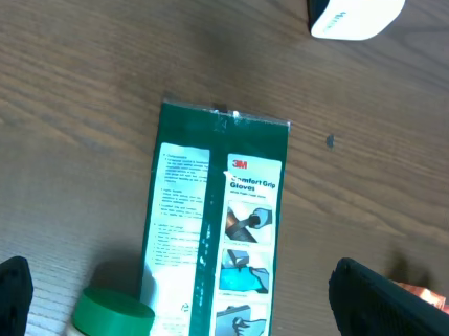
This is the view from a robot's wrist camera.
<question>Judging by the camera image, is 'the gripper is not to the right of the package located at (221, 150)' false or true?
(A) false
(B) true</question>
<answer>B</answer>
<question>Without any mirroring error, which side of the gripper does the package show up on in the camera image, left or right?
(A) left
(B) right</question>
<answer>B</answer>
